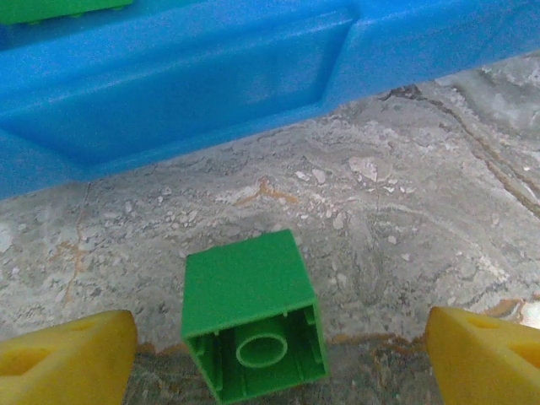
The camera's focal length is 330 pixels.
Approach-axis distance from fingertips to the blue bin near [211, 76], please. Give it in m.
0.006 m
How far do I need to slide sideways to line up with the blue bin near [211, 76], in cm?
Left: 1.5 cm
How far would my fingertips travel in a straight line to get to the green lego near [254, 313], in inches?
0.9 in
